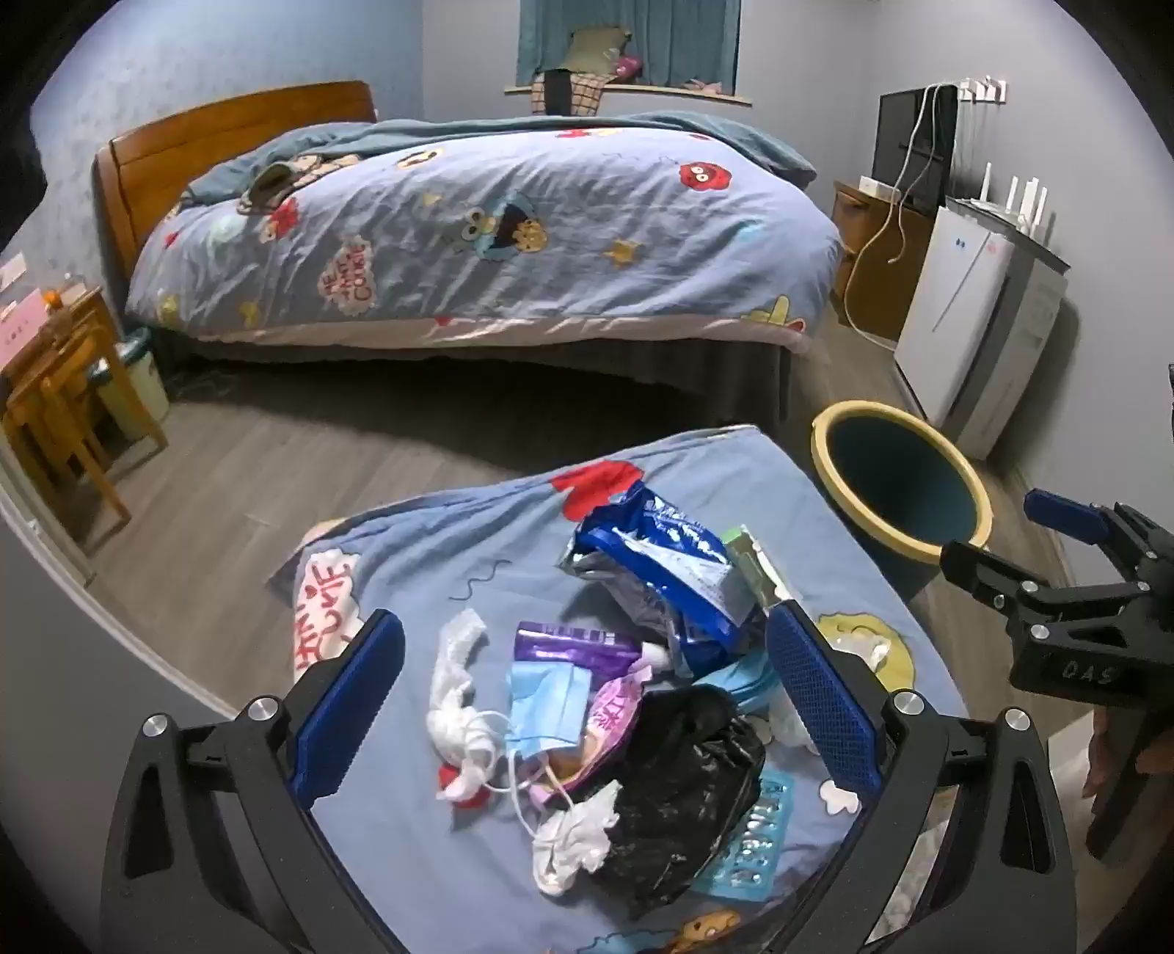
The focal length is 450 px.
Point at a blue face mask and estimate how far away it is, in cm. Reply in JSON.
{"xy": [547, 701], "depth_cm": 25.3}
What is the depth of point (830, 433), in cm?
49.1
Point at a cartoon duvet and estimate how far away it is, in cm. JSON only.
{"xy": [478, 235], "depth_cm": 63.0}
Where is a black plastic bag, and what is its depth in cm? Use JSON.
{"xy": [683, 793], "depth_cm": 19.7}
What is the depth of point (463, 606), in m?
0.345
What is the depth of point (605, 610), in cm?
34.8
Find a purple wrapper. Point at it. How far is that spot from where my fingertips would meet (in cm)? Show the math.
Where the fingertips would meet: at (586, 602), depth ≈ 13.1 cm
Purple wrapper: at (573, 646), depth ≈ 29.7 cm
Forward = object depth - fingertip depth = 29.7 - 13.1 = 16.6 cm
Right of the fingertips ≈ -0.9 cm
Down from the fingertips ≈ 7.7 cm
Straight-line distance = sqrt(forward^2 + right^2 + down^2) = sqrt(16.6^2 + (-0.9)^2 + 7.7^2) = 18.3 cm
